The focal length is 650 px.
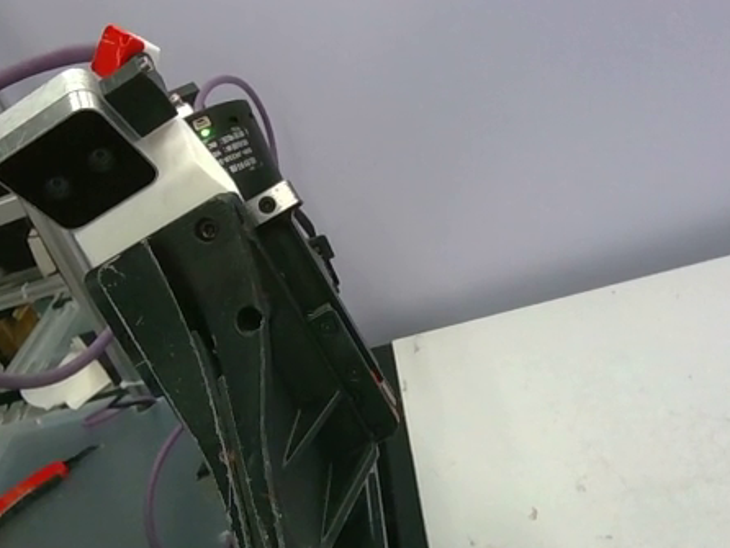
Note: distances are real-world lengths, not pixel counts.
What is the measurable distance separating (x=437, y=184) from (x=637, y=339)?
0.884 feet

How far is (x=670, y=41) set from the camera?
70.0cm

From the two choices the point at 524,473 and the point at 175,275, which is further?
the point at 524,473

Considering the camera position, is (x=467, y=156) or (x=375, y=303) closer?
(x=467, y=156)

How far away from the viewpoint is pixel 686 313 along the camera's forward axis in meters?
0.71

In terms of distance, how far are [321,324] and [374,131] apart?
0.54 metres

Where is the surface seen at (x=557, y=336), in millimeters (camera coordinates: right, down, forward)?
(212, 70, 737)

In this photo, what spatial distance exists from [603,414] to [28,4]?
0.69 metres

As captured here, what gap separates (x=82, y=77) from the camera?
19.3 centimetres

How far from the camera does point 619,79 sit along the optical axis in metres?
0.71

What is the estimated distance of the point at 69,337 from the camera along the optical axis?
107.4 centimetres

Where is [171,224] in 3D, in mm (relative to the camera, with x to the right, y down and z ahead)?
(-59, -15, 193)

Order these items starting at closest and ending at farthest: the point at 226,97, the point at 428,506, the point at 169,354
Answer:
the point at 169,354
the point at 428,506
the point at 226,97

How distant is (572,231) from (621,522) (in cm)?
37.4

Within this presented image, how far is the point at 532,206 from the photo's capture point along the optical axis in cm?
77.6

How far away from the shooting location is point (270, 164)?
0.937 feet

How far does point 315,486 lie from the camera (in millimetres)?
172

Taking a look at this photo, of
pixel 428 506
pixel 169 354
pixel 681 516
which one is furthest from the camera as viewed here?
pixel 428 506

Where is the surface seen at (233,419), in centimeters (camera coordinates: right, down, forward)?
(-3.4, 3.8, 16.5)

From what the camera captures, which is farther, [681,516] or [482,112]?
[482,112]

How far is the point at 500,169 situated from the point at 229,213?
23.59 inches

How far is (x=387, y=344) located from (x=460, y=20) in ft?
1.25

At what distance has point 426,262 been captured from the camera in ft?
2.62
